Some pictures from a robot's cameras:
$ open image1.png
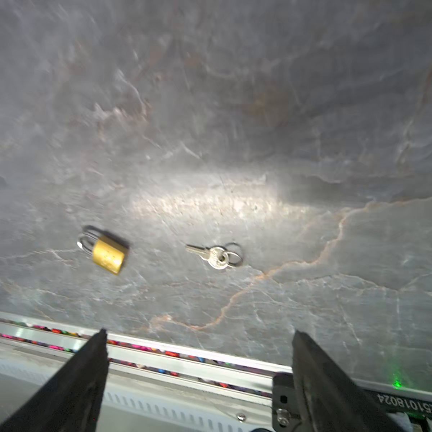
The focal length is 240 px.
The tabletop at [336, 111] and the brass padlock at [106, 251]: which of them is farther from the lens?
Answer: the brass padlock
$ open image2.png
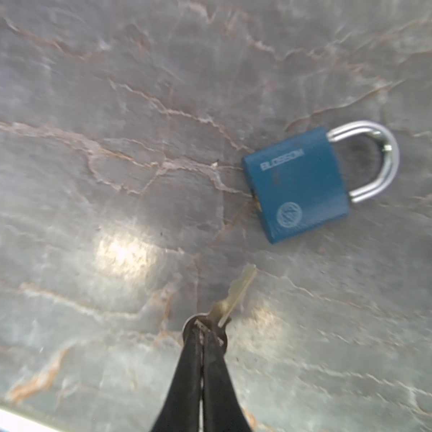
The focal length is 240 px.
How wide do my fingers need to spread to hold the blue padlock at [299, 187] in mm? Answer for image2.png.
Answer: 36 mm
